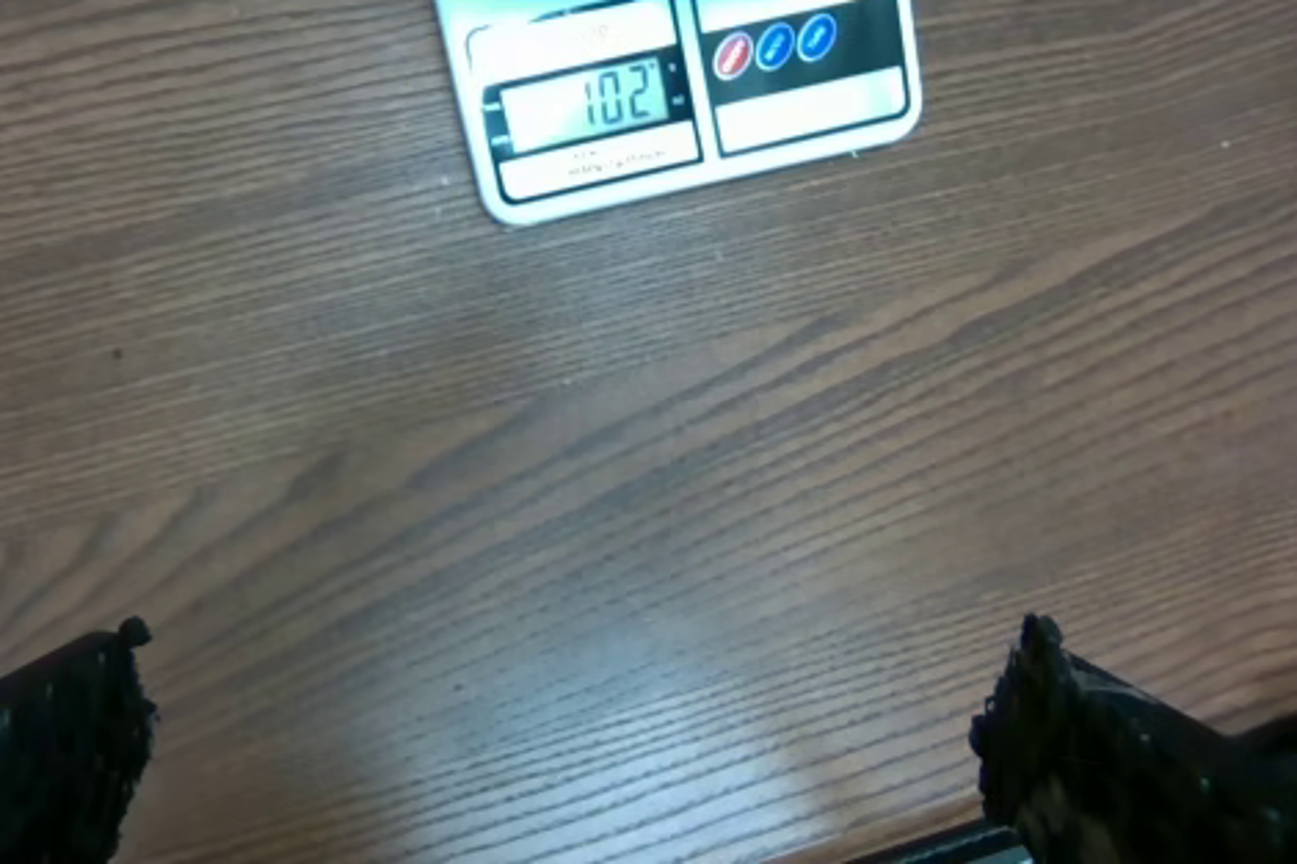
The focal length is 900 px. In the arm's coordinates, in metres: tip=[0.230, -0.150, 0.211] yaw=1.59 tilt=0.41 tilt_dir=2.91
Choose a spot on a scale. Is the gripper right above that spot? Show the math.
Scale: at (682, 53)
Where the gripper would land: (513, 425)
Error right in the picture ≈ 0.052 m
Error up in the picture ≈ 0.123 m
Picture right, in the arm's axes = (cos(yaw), sin(yaw)) = (cos(1.59), sin(1.59)) = (-0.019, 1.000)
Picture up, in the arm's axes = (-sin(yaw), cos(yaw)) = (-1.000, -0.019)
Move = error right × picture right + error up × picture up = 0.052 × (-0.019, 1.000) + 0.123 × (-1.000, -0.019) = (-0.124, 0.050) m
Target = tip + move = (0.230, -0.150) + (-0.124, 0.050) = (0.106, -0.100) m
Length of the move = √((-0.124)² + 0.050²) = 0.134 m
Lined up (within 0.02 m)? 0.134 ≥ 0.02, so no
